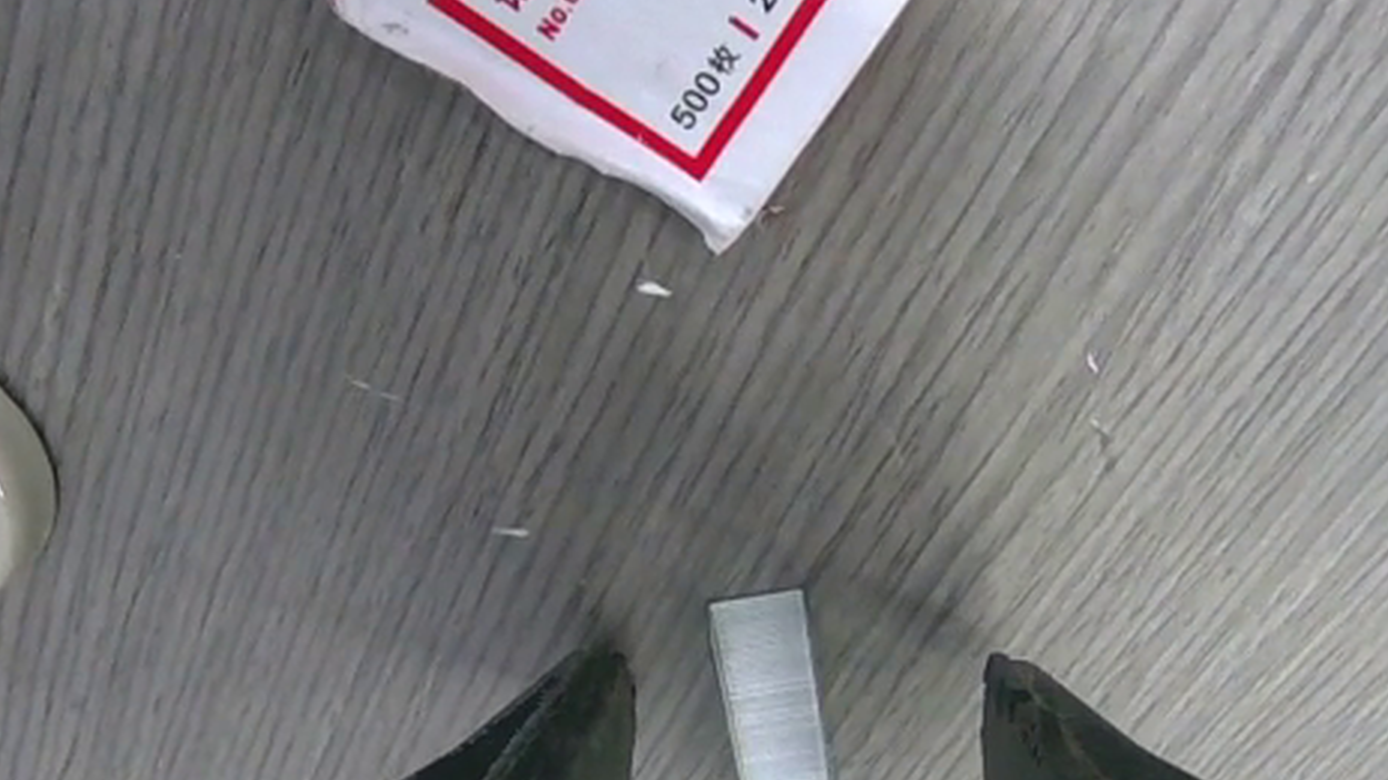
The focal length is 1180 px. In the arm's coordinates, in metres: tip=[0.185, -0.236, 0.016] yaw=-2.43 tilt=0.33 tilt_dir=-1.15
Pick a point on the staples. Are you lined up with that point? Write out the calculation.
Staples: at (774, 688)
Where the gripper would land: (797, 656)
Error right in the image ≈ -0.004 m
Error up in the image ≈ -0.006 m
Image right, in the arm's axes = (cos(yaw), sin(yaw)) = (cos(-2.43), sin(-2.43)) = (-0.757, -0.653)
Image up, in the arm's axes = (-sin(yaw), cos(yaw)) = (0.653, -0.757)
Move = error right × image right + error up × image up = -0.004 × (-0.757, -0.653) + (-0.006) × (0.653, -0.757) = (-0.001, 0.007) m
New position = tip + move = (0.185, -0.236) + (-0.001, 0.007) = (0.184, -0.229) m
Distance to move = √((-0.001)² + 0.007²) = 0.007 m
Lined up (within 0.02 m)? 0.007 < 0.02, so yes
